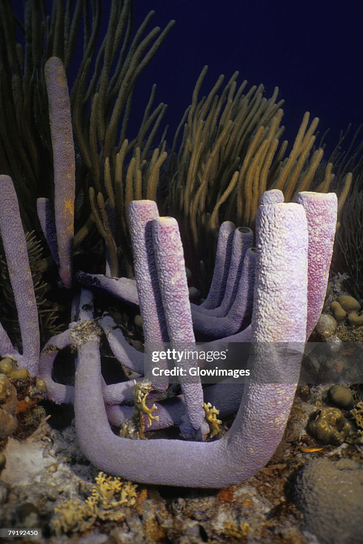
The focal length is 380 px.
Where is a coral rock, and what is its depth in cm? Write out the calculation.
Position in the image: (329, 426)
Edge pixels: (309, 419), (348, 432)
Size in the image = √((348 − 309)² + (432 − 419)²) = 41 px
Actual size ≈ 7.5 cm
Distance = focal length × actual size ÷ size in the image = 380 × 7.5 ÷ 41 = 69.5 cm
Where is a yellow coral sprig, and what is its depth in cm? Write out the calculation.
Position in the image: (95, 504)
Edge pixels: (52, 526), (135, 485)
Size in the image = √((135 − 52)² + (526 − 485)²) = 93 px
Actual size ≈ 13.6 cm
Distance = focal length × actual size ÷ size in the image = 380 × 13.6 ÷ 93 = 55.6 cm
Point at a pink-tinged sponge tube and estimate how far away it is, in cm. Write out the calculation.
Position in the image: (62, 162)
Edge pixels: (55, 57), (68, 287)
Size in the image = √((68 − 55)² + (287 − 57)²) = 230 px
Actual size ≈ 43.4 cm
Distance = focal length × actual size ÷ size in the image = 380 × 43.4 ÷ 230 = 71.7 cm
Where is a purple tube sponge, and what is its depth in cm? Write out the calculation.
Position in the image: (255, 400)
Edge pixels: (135, 478), (305, 217)
Size in the image = √((305 − 135)² + (478 − 217)²) = 311 px
Actual size ≈ 44.2 cm
Distance = focal length × actual size ÷ size in the image = 380 × 44.2 ÷ 311 = 54.0 cm
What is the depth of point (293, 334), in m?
0.500
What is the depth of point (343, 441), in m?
0.676
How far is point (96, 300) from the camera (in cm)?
82.4
